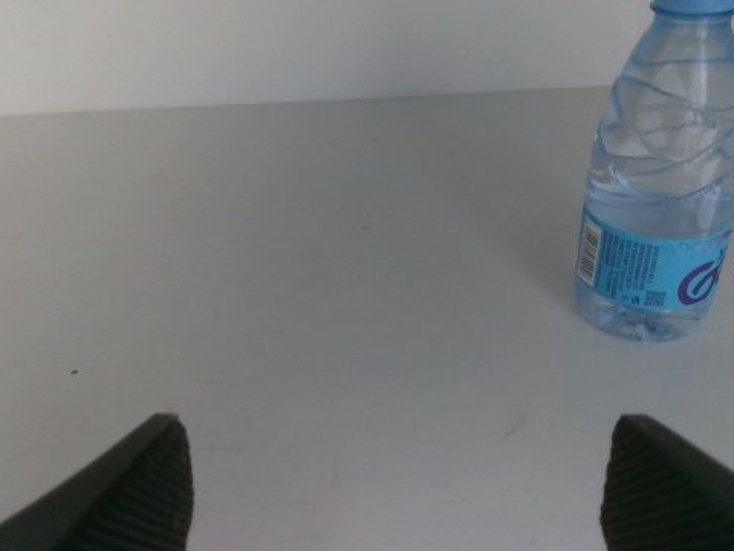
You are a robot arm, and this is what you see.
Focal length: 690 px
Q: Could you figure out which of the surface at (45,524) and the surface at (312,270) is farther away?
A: That would be the surface at (312,270).
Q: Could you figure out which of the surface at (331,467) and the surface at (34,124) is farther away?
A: That would be the surface at (34,124).
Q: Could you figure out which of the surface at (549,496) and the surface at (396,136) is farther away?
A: That would be the surface at (396,136).
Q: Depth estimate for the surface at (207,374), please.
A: Roughly 33.8 cm from the viewpoint.
